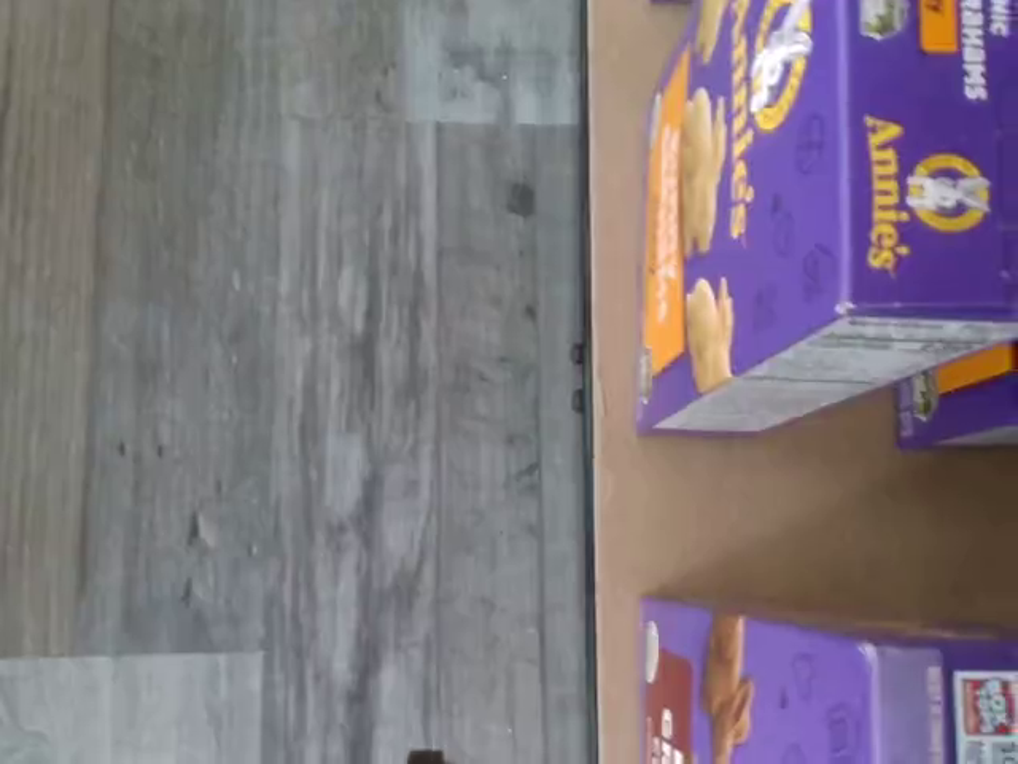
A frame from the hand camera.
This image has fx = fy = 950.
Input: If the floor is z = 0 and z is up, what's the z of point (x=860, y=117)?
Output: 10.6 in
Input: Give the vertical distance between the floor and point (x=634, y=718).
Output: 2.8 in
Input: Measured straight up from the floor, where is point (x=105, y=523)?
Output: 0.0 in
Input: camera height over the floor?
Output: 17.4 in
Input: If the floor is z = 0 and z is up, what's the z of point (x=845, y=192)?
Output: 10.5 in
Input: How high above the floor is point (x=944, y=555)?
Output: 2.8 in
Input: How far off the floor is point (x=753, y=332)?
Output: 8.5 in
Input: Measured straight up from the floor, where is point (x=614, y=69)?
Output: 2.7 in
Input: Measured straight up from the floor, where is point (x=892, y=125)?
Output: 10.6 in
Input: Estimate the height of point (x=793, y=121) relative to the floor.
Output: 9.7 in
